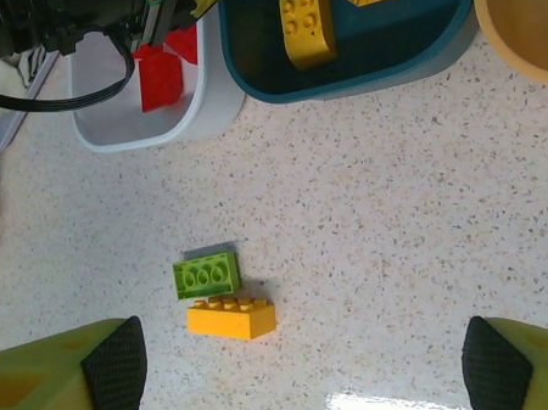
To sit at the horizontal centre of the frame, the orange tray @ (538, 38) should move left.
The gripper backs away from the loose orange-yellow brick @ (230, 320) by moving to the right.
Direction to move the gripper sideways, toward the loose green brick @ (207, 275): left.
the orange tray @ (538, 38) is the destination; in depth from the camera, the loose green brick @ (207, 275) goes closer
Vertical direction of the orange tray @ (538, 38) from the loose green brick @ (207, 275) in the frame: up
